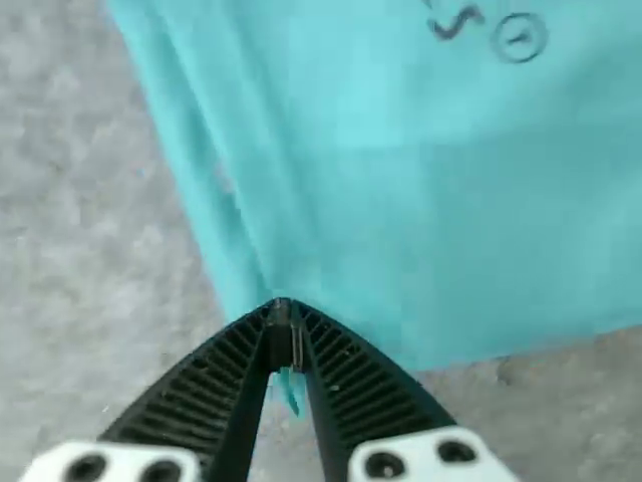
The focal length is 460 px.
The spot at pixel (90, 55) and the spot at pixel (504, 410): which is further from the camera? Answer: the spot at pixel (504, 410)
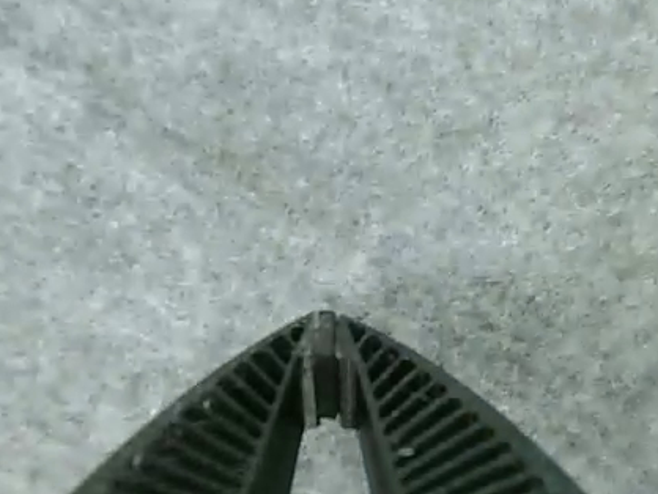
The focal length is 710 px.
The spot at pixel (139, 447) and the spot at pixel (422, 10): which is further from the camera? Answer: the spot at pixel (422, 10)
